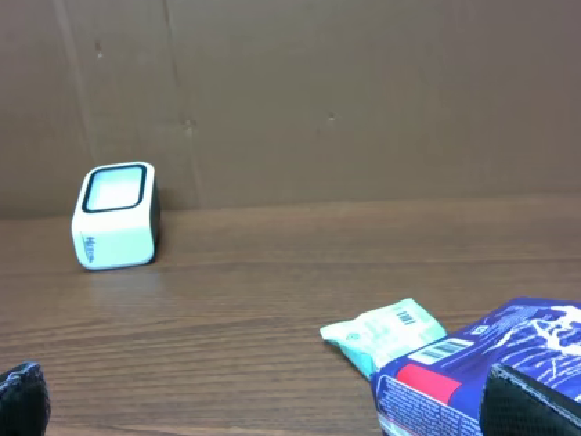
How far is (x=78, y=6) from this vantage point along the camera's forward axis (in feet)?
1.812

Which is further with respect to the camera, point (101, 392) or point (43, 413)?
point (101, 392)

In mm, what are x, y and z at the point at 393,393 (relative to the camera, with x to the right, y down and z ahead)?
(53, 91, 233)

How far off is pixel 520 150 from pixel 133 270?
0.517m

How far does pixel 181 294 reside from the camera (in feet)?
1.511

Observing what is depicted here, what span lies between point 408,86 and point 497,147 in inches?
5.75

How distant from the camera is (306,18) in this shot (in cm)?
55.1

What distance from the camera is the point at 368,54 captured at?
566 mm

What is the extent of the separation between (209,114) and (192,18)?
4.71 inches

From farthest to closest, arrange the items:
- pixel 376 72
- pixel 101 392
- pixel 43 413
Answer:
1. pixel 376 72
2. pixel 101 392
3. pixel 43 413

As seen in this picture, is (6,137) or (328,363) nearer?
(328,363)

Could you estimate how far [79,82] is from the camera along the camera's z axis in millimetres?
592

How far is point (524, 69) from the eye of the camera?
0.568m

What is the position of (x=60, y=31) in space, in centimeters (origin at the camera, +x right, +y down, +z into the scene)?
(-30.0, -24.4, 56.6)

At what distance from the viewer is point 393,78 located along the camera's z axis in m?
0.577

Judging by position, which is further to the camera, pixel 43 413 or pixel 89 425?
pixel 89 425

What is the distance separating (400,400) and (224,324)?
21.6 centimetres

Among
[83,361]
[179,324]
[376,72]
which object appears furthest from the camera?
[376,72]

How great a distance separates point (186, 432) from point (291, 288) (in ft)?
0.609

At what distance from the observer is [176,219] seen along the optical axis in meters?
0.631

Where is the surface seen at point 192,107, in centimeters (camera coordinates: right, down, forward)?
(-13.2, -14.9, 60.1)

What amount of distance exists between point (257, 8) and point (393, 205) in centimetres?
30.8

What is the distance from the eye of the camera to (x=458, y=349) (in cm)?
24.5
